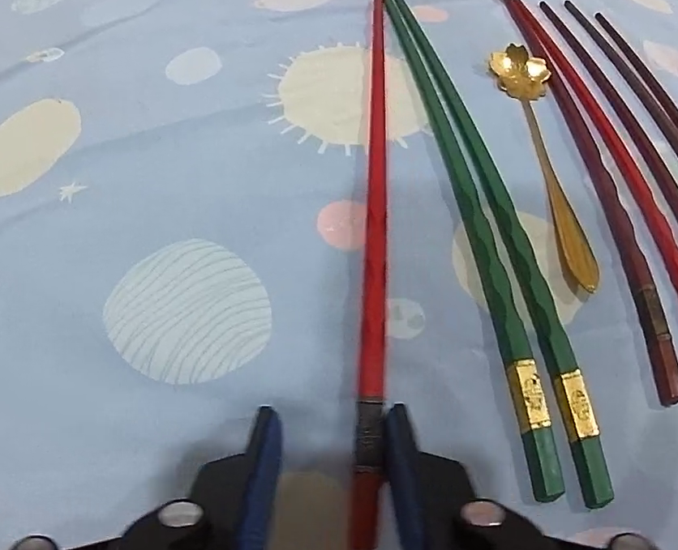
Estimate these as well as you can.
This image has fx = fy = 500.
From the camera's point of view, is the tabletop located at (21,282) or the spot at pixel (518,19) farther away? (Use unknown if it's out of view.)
The spot at pixel (518,19)
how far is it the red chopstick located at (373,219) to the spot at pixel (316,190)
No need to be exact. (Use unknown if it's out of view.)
2cm
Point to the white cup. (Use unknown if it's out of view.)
unknown
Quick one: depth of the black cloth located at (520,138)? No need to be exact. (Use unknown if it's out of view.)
unknown
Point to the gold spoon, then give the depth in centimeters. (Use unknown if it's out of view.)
(570,237), 16cm
